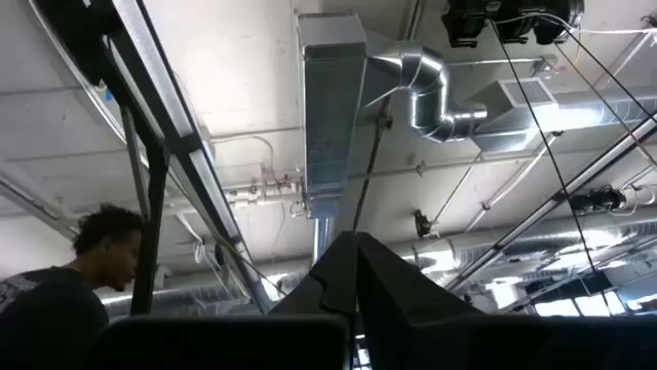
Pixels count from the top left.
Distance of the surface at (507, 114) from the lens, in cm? 220.3cm
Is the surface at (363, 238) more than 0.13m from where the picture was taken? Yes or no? no
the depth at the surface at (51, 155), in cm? 240.7cm
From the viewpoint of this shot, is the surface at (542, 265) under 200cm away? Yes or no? no
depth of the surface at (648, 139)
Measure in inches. 97.3in
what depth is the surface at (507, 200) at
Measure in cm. 385.4cm
